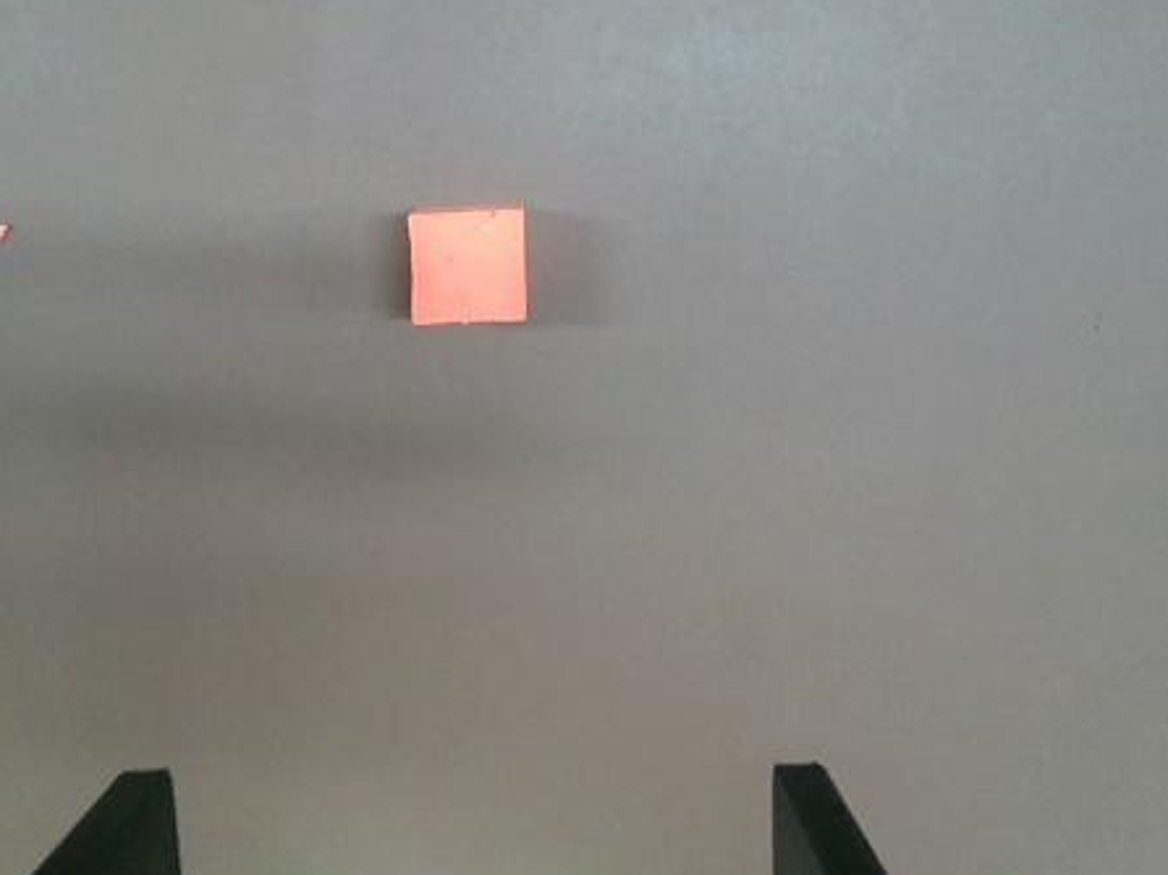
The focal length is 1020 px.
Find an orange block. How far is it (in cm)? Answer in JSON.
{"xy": [464, 250], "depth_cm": 53.8}
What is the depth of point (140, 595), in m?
0.657
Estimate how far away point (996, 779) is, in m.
0.687
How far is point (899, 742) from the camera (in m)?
0.680
